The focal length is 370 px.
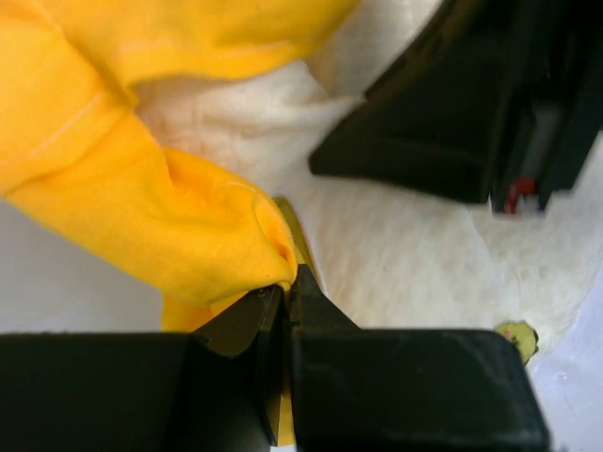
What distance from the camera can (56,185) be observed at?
115mm

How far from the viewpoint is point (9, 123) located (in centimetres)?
10.5

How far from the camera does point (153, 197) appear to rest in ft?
0.407

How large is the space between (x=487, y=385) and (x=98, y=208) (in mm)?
118

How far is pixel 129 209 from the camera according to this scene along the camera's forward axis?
0.118 m

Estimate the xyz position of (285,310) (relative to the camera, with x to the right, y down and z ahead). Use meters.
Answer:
(-0.005, 0.020, 0.094)

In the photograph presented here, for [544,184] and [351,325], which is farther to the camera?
[544,184]

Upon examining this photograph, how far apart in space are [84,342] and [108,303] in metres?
0.195

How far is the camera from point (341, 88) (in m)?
0.200

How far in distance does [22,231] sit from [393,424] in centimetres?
21.4

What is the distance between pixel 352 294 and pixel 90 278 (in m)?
0.143

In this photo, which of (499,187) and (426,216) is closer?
(499,187)

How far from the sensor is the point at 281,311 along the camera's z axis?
9.4cm

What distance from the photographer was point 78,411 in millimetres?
31

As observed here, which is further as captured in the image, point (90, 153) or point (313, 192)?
point (313, 192)

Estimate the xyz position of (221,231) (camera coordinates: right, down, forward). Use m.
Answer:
(-0.027, 0.000, 0.122)

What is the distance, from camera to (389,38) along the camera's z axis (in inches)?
8.14

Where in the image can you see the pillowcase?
(189, 217)
